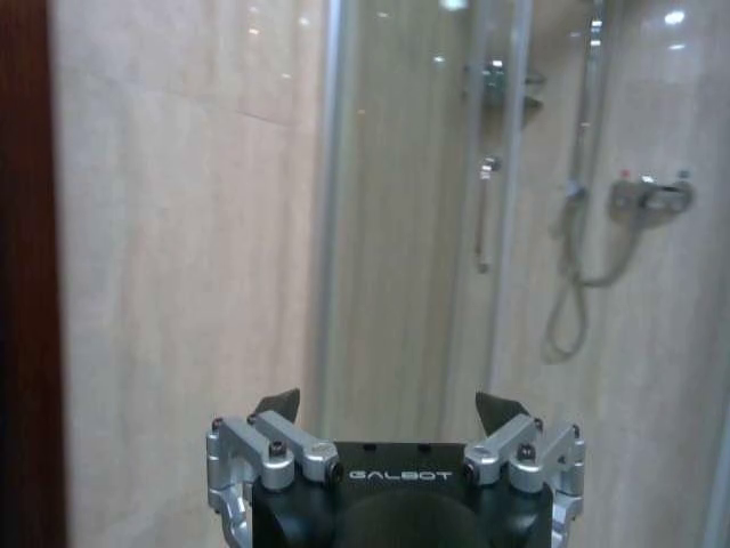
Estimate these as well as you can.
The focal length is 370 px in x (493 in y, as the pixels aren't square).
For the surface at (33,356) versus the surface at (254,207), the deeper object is the surface at (254,207).
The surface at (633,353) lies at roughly 1186 mm from the camera.
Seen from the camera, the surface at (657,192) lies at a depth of 1118 mm.
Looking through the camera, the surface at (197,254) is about 773 mm away.
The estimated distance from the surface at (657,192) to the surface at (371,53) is 923 mm.
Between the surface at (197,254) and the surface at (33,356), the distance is 287 mm.
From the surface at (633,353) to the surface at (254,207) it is 1195 mm.
